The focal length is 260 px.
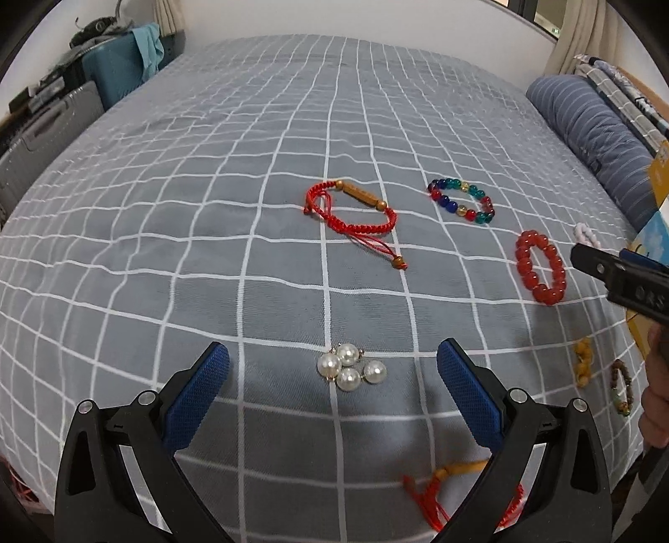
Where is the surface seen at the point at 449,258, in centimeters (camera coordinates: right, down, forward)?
(8.4, -1.2, 17.1)

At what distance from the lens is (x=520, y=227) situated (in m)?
0.20

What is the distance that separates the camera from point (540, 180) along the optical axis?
0.29 metres

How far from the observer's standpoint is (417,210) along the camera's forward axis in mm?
198

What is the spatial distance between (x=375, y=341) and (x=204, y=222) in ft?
0.48

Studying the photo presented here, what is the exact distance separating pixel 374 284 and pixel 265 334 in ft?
0.23

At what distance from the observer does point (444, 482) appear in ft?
0.30

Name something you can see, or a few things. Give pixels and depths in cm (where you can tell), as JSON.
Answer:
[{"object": "grey checked bedsheet", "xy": [167, 234], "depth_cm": 16.5}, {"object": "multicoloured bead bracelet", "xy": [461, 201]}, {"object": "red bead bracelet", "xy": [540, 267]}, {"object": "red cord bracelet", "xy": [350, 213]}]

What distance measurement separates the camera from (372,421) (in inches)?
4.44

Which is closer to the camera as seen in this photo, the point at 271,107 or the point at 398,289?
the point at 398,289

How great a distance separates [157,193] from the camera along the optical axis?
0.618ft

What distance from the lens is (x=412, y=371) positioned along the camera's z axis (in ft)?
0.42

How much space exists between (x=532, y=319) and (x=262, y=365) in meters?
0.19

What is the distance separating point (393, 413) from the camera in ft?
0.38

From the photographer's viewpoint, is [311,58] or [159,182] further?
[311,58]

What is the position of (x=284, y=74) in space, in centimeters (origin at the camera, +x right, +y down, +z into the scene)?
(-11.6, -48.3, 47.2)

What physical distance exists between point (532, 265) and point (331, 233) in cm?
17.8

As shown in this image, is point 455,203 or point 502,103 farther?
point 502,103
